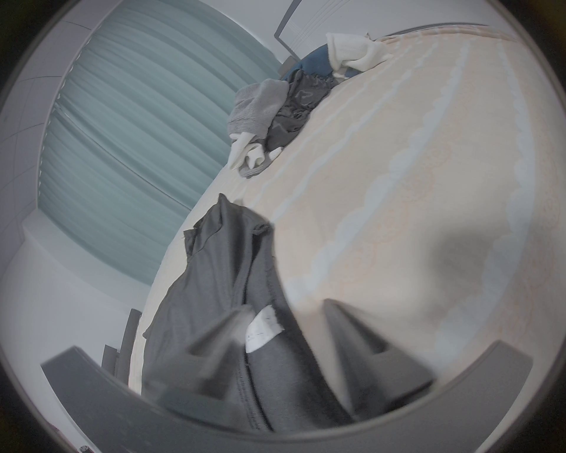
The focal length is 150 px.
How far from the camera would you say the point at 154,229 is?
1.451m

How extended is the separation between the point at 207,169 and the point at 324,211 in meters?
1.517

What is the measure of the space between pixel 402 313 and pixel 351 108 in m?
0.241

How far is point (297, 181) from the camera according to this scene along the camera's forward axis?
162 mm

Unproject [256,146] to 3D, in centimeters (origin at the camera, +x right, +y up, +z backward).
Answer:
(-4.6, 14.2, -25.2)

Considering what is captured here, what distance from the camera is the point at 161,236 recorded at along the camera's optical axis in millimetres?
1519

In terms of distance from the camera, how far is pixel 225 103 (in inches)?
41.91

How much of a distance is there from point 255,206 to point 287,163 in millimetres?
79

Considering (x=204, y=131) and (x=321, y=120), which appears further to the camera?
(x=204, y=131)

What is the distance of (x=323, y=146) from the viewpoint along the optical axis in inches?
6.49

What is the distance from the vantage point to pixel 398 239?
6.4cm

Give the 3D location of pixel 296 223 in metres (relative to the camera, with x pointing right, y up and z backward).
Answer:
(0.011, 0.002, -0.125)

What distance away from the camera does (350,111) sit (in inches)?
6.60

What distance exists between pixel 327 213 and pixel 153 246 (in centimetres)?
222.3

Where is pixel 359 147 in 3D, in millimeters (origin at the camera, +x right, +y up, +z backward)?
(69, 70, -119)

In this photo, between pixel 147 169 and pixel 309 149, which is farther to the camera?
pixel 147 169

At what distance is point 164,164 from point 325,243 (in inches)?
65.84

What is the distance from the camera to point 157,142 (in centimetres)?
103.4

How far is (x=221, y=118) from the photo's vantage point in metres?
1.121

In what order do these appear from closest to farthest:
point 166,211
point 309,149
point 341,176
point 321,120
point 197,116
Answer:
point 341,176 → point 309,149 → point 321,120 → point 197,116 → point 166,211

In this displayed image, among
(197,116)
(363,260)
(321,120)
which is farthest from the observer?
(197,116)

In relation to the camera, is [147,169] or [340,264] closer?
[340,264]

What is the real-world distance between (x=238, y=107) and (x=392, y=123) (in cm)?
25.2
